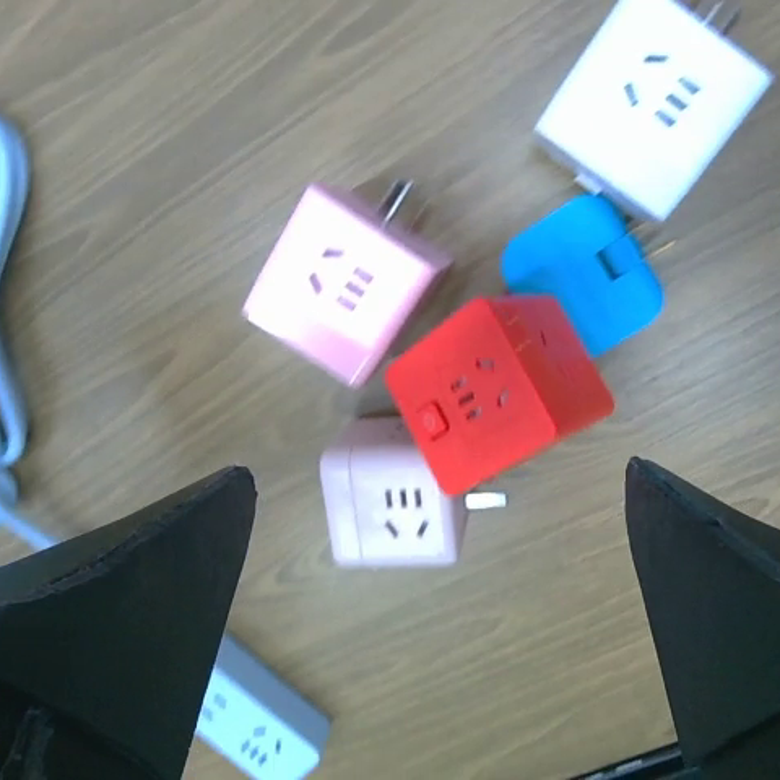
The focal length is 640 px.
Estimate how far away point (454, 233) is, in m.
0.30
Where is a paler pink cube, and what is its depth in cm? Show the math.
Location: (346, 275)
Edges: (278, 242), (402, 322)
Apparent size = sqrt((402 - 278)**2 + (322 - 242)**2) = 148 px
True size ~ 5.7 cm
Distance = focal length * true size / apparent size = 640 * 5.7 / 148 = 24.6 cm
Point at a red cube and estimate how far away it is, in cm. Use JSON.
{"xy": [501, 382], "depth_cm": 23.1}
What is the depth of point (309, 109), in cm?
29.1
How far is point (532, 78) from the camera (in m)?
0.28
